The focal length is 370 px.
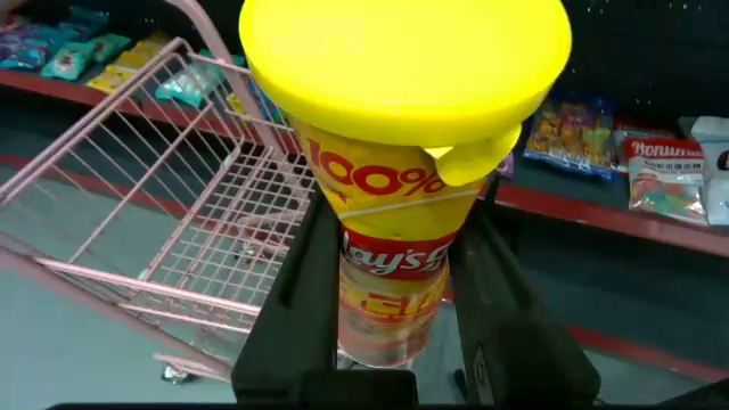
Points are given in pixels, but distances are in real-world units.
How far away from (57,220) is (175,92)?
96.7 cm

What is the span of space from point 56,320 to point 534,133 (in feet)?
4.785

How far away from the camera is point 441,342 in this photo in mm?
1039

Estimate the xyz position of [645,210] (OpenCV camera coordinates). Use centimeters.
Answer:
(50.8, -0.6, 67.0)

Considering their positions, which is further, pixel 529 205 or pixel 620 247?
pixel 620 247

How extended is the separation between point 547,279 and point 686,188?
43.0cm

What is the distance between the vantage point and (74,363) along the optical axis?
1.070m

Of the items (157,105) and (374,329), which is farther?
(157,105)

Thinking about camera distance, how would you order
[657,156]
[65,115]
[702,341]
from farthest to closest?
1. [65,115]
2. [702,341]
3. [657,156]

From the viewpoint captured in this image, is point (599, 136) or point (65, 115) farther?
point (65, 115)

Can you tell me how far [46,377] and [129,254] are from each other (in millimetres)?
399

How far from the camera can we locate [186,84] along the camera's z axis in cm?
86.4

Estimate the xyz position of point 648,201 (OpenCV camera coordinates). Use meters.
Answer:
(0.515, -0.022, 0.671)

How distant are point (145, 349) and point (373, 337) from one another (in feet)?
3.939

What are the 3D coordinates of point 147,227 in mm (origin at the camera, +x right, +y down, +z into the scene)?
(-772, 50, 1282)

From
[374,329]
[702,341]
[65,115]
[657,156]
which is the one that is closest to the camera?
[374,329]

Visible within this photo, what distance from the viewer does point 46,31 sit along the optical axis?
1052 mm

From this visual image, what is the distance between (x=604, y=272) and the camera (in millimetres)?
1025

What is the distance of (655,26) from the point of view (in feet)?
2.270

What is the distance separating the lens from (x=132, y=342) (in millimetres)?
1089

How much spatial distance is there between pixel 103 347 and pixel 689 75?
1.633 metres

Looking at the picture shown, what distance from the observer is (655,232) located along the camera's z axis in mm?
676

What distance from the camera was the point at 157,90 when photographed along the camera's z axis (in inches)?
34.20
